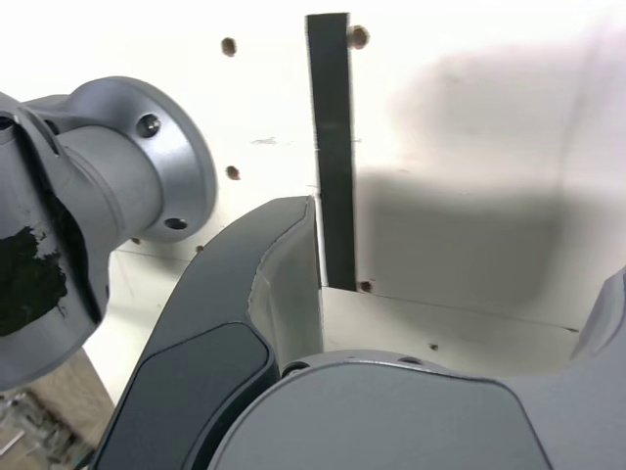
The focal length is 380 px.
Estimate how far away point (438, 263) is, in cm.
20.7
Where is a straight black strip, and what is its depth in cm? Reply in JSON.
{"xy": [329, 64], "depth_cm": 17.3}
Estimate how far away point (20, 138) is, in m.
0.146
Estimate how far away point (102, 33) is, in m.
0.204
